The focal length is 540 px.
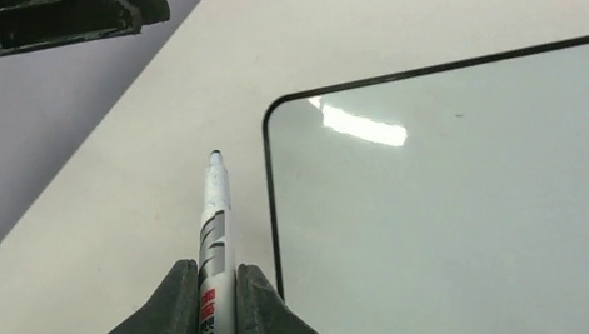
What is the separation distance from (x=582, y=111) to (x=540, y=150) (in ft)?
0.11

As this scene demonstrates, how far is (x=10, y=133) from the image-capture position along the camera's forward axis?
2.504 feet

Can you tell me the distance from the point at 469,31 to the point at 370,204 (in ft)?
1.12

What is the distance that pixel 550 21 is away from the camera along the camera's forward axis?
643mm

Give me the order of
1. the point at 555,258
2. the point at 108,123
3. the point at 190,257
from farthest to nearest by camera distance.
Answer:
the point at 108,123 > the point at 190,257 > the point at 555,258

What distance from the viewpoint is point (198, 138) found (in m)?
0.73

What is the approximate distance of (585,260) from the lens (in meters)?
0.38

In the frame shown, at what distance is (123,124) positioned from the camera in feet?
2.64

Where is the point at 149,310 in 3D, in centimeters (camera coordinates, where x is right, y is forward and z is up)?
(-2.8, 10.0, -2.7)

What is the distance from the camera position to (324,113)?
44.6 centimetres

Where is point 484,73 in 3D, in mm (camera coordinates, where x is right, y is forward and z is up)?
(133, 409, 66)

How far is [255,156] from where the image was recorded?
67.6 cm

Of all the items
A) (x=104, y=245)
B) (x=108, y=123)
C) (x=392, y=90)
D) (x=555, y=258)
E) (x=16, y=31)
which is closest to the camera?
(x=16, y=31)

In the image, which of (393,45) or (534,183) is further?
(393,45)

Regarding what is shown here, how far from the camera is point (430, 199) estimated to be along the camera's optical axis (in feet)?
1.36

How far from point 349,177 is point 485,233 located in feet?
0.35

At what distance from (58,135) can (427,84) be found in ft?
2.04

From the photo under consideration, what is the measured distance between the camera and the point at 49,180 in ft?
2.74

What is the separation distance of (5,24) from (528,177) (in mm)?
348

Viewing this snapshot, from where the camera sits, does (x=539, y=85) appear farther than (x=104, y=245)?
No

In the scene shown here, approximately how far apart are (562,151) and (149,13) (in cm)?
28.9

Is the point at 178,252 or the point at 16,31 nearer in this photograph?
the point at 16,31

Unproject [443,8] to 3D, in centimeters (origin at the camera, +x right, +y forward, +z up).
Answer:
(18.1, 71.3, 19.5)
